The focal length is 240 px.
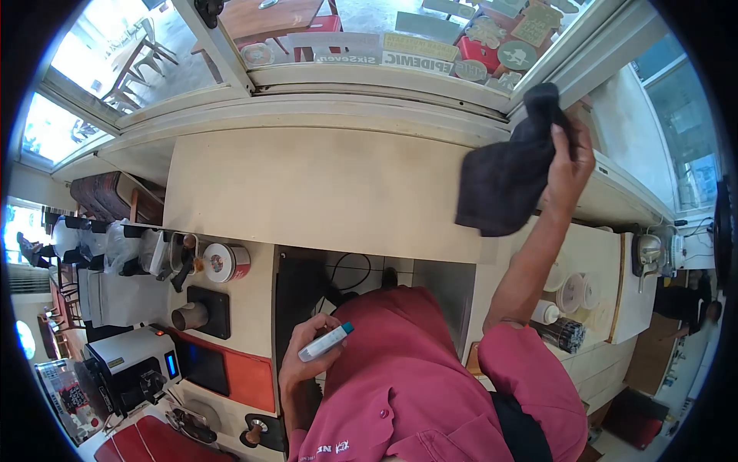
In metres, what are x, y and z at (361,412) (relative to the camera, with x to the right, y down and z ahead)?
(-0.009, 0.215, 0.231)

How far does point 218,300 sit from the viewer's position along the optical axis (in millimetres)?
532

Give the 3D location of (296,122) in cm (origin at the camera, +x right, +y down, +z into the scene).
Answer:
(-15.2, -23.8, 44.3)

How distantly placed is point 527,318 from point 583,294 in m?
0.385

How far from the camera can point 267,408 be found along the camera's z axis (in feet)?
1.720

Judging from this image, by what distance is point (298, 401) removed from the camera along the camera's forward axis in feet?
1.058

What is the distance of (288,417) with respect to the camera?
307 millimetres

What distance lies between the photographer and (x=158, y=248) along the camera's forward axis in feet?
1.292

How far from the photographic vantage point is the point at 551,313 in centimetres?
42.8

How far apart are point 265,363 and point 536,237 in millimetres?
680

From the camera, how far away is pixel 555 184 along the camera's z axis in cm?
21.5

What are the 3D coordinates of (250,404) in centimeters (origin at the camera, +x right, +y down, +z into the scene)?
(-35.9, 51.0, 51.8)

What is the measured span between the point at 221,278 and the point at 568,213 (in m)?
0.640

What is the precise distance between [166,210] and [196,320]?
0.289m

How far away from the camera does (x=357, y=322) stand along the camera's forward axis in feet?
1.612

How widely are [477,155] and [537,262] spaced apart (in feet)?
0.676

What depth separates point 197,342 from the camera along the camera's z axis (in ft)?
1.688
